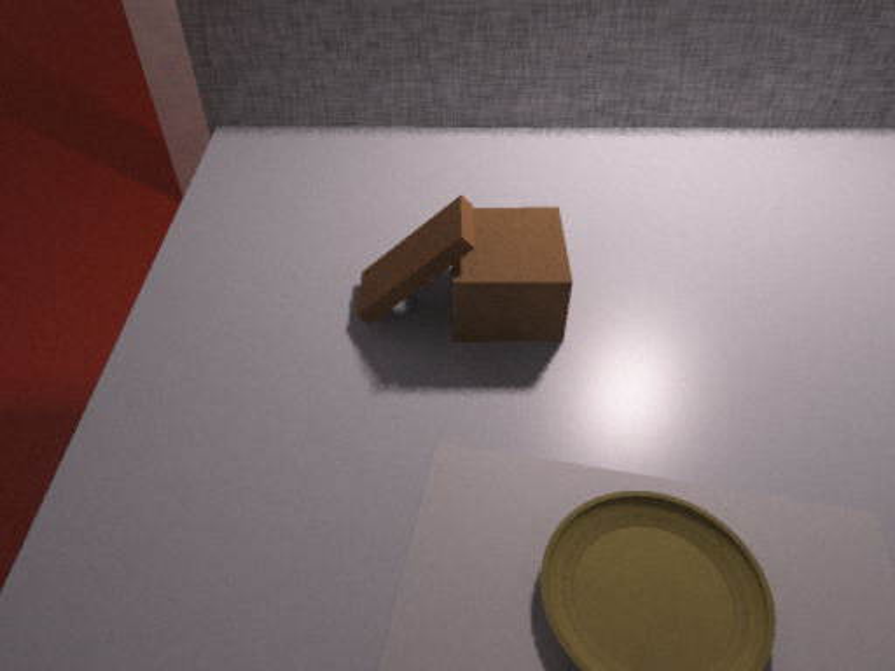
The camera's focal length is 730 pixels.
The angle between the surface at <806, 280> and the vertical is 90 deg.
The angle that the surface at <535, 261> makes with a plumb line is 90 deg.
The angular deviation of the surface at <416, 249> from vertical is 47 deg.
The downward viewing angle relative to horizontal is 45 deg.
